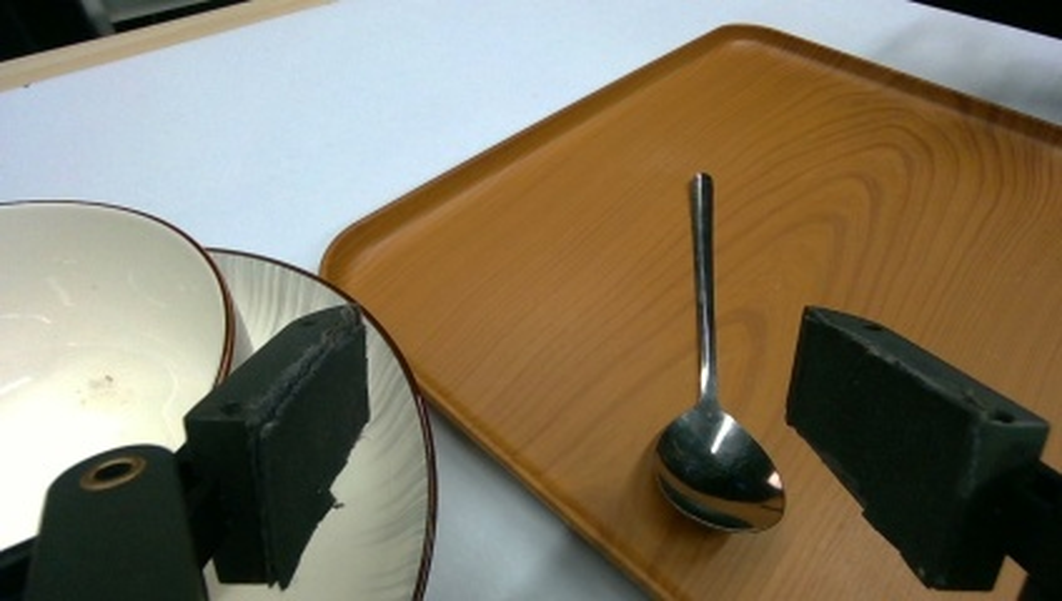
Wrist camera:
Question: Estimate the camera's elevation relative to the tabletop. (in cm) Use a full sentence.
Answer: The camera is 16.4cm above the tabletop.

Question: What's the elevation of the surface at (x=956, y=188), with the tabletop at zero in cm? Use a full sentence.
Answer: Relative to the tabletop, the height of the surface at (x=956, y=188) is 0.0cm.

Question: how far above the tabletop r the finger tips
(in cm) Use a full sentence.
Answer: The fingertips are 7.6cm off the tabletop.

